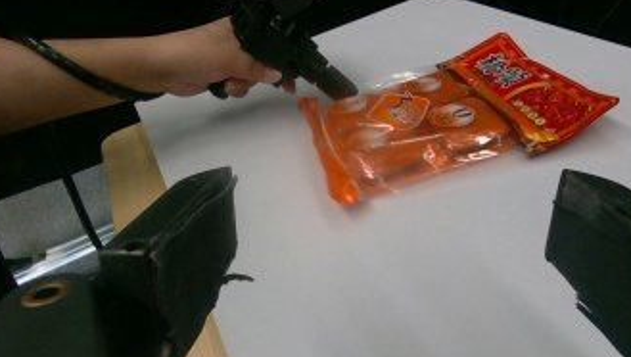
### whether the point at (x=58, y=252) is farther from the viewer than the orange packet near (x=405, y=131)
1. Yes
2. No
1

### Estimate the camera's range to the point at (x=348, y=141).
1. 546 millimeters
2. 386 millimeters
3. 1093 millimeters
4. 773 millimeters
2

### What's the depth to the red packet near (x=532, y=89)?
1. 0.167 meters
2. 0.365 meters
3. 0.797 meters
2

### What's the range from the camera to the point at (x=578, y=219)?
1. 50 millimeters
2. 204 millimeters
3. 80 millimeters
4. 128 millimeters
3

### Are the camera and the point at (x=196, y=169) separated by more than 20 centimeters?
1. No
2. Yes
2

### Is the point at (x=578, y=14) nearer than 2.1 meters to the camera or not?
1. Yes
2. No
1

